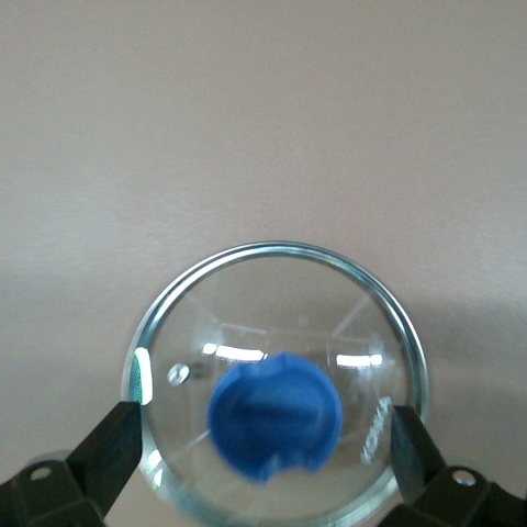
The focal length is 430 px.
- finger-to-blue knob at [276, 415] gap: 1 inch.
